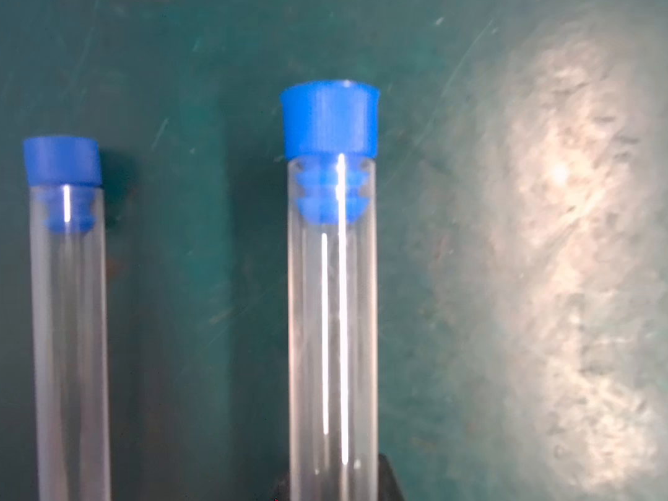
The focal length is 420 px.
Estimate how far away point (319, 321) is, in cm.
6.8
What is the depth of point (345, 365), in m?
0.068
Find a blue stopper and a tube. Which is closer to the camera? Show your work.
Blue stopper: pixel (331, 111), depth ~ 7.0 cm
Tube: pixel (59, 157), depth ~ 9.3 cm
Compare the depths: 7.0 < 9.3
Answer: blue stopper
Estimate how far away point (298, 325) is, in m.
0.070
